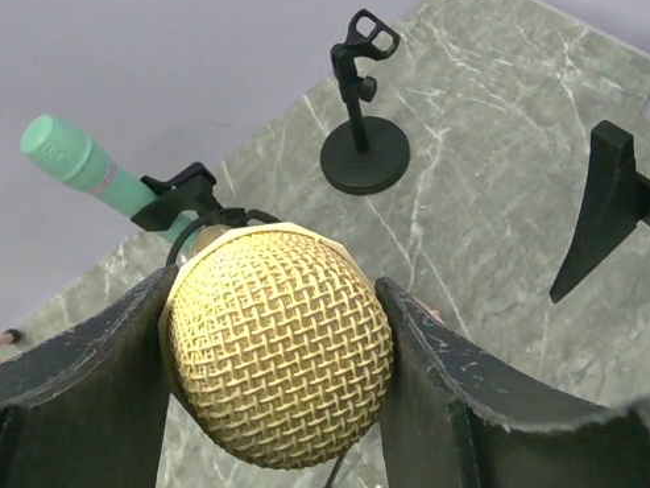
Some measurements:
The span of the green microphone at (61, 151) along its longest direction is 115 millimetres.
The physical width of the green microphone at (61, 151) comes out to 39 millimetres.
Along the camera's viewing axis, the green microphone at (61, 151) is 440 millimetres out.
